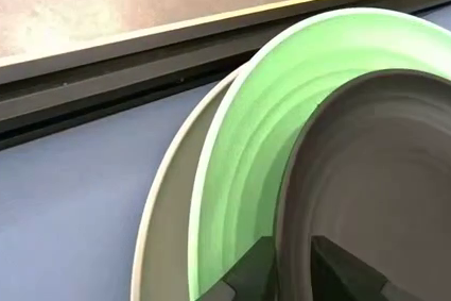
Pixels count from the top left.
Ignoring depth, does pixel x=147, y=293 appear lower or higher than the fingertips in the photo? Pixel x=147, y=293 is lower in the photo.
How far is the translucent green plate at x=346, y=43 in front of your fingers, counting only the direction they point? 8.4 centimetres forward.
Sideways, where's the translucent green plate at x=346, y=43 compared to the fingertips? 3.2 centimetres right to line up with the translucent green plate at x=346, y=43.
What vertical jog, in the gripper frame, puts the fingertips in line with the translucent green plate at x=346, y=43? I'd say 6.5 centimetres up.
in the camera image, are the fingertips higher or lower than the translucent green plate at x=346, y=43 The fingertips are lower in the camera image.
